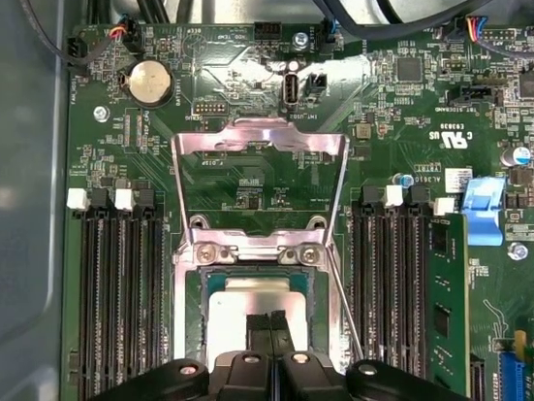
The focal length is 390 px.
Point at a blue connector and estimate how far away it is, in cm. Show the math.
Location: (481, 207)
Endpoints: (480, 244), (484, 177)
Size in pixels = √((484 - 480)² + (244 - 177)²) = 67 px
Actual size ≈ 3.0 cm
Distance = focal length · actual size / size in pixels = 390 · 3.0 / 67 = 17.5 cm
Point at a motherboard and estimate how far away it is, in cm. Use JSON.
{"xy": [259, 163], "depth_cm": 18.0}
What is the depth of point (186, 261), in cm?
17.5
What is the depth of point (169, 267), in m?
0.177
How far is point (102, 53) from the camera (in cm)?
18.4
